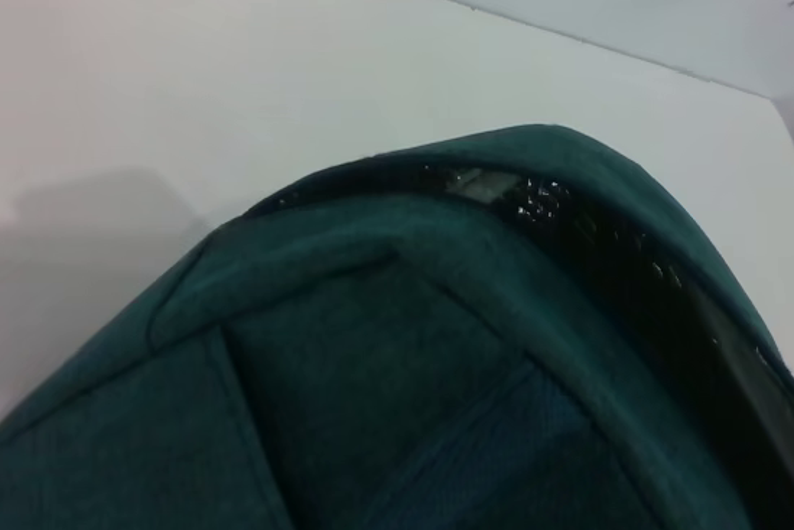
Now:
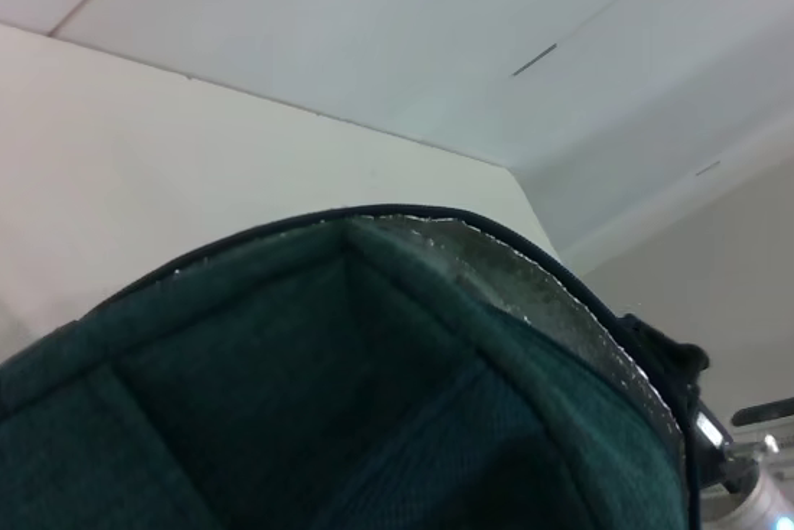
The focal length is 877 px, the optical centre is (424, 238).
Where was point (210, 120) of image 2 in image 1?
[487, 48]
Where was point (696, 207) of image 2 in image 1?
out of view
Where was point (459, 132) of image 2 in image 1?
[723, 62]
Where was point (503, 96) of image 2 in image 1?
[775, 26]
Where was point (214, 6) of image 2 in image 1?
out of view
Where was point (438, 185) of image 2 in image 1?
[694, 115]
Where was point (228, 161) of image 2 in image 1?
[501, 87]
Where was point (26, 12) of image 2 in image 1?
out of view
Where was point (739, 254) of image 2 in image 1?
out of view
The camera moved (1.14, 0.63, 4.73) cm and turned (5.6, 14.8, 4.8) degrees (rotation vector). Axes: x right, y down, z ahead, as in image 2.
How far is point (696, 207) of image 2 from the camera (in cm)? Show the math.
Same point in image 1: out of view, so can't triangulate
Depth ≈ 155.0 cm
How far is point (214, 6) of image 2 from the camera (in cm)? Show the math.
Same point in image 1: out of view, so can't triangulate
Depth ≈ 46.9 cm
